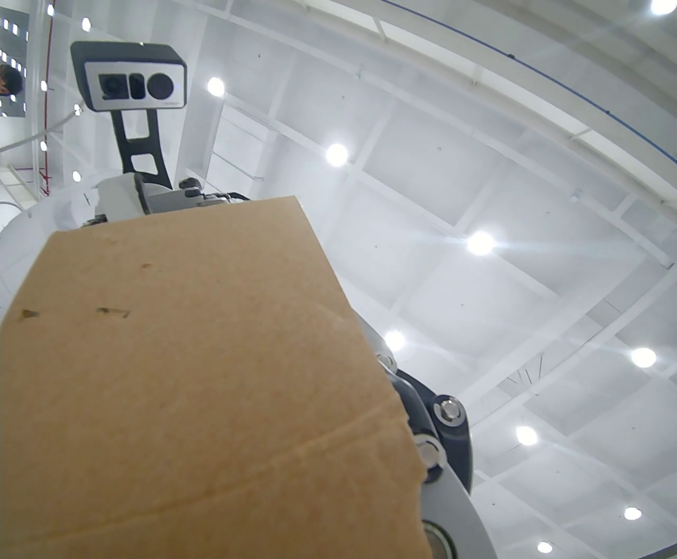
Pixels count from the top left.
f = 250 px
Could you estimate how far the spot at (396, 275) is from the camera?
roughly 588 centimetres

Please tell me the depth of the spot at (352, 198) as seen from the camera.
roughly 580 centimetres

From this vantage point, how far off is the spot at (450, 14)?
roughly 318 centimetres

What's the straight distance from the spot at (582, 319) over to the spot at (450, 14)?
roughly 533 centimetres

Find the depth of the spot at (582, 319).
roughly 427 centimetres

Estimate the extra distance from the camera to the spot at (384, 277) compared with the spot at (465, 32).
roughly 283 centimetres

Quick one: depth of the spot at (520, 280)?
roughly 482 centimetres

